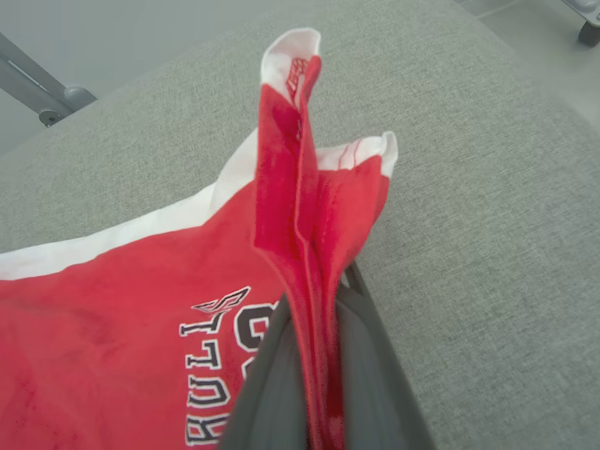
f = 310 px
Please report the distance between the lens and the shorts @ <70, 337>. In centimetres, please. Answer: Approximately 16.1 cm.
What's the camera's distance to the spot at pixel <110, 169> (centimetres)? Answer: Approximately 22.2 cm.
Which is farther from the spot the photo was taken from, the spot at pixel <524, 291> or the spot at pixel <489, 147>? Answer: The spot at pixel <489, 147>.
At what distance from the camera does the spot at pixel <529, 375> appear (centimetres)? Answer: Approximately 12.4 cm.
